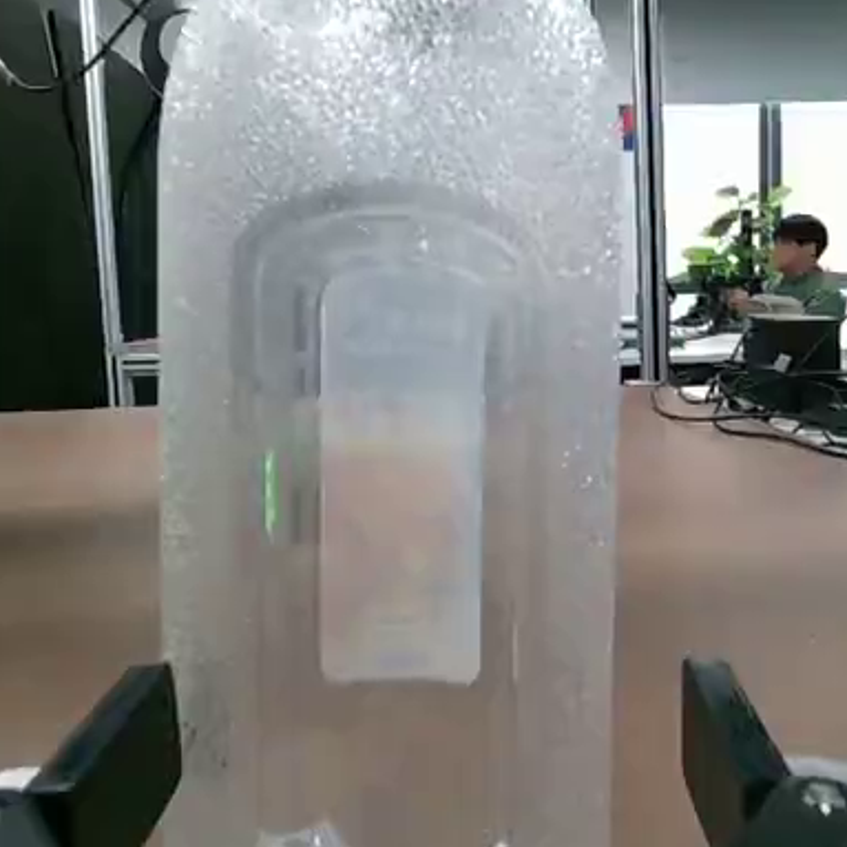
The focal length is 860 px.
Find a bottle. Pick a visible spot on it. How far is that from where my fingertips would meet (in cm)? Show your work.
Where the fingertips would meet: at (438, 673), depth ≈ 15.6 cm
Bottle: at (390, 153), depth ≈ 13.7 cm
Ahead = object depth - fingertip depth = 13.7 - 15.6 = -1.9 cm
Right of the fingertips ≈ -0.7 cm
Down from the fingertips ≈ -9.0 cm
Distance = sqrt(ahead^2 + right^2 + down^2) = sqrt((-1.9)^2 + (-0.7)^2 + (-9.0)^2) = 9.2 cm
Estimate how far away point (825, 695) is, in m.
0.345
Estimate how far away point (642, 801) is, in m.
0.279
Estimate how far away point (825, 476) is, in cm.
74.2
